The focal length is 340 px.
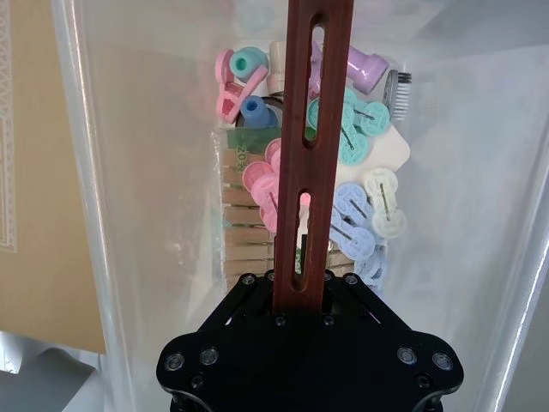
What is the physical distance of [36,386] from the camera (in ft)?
1.557

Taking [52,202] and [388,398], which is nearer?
[388,398]

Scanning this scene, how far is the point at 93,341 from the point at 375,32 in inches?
20.02

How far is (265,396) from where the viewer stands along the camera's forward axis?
9.8 centimetres

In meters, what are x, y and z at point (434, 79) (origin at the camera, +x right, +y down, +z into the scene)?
(0.142, -0.111, 0.293)

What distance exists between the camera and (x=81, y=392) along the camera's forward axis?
1.603ft

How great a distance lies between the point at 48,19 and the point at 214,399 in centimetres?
39.0

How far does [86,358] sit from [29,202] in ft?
0.904

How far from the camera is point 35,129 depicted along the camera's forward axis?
365 millimetres

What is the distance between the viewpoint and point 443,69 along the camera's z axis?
0.290 m

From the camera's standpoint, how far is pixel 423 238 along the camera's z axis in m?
0.343

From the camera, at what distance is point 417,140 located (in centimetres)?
31.2

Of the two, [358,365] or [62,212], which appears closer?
[358,365]

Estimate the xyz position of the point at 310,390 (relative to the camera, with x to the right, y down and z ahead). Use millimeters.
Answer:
(11, 55, 99)

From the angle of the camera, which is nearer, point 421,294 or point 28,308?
point 421,294

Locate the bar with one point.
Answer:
(309, 146)

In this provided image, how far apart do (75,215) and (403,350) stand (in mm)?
401

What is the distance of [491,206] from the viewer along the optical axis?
1.089 feet
